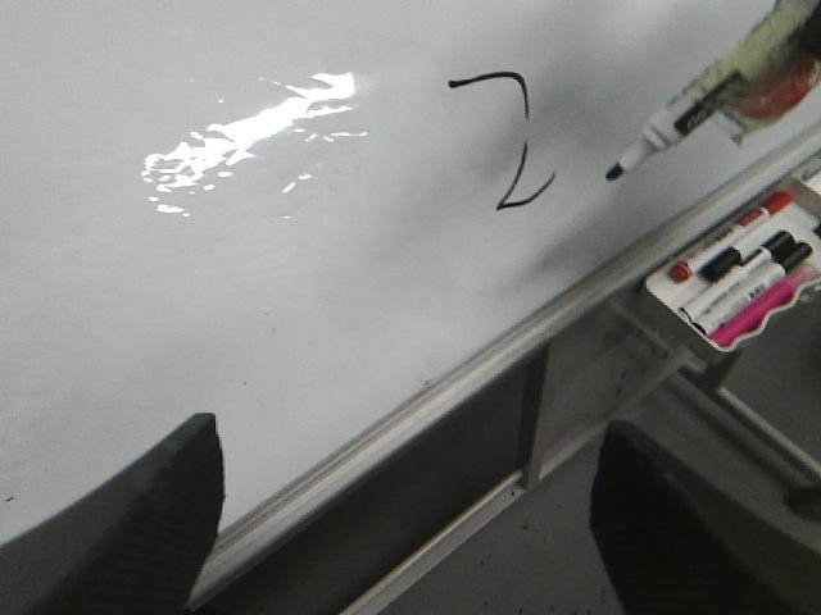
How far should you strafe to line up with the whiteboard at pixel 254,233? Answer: Left by 64 mm
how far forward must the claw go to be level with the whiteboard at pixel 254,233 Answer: 163 mm
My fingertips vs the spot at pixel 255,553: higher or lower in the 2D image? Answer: Higher
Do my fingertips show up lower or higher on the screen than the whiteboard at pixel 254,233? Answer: Lower
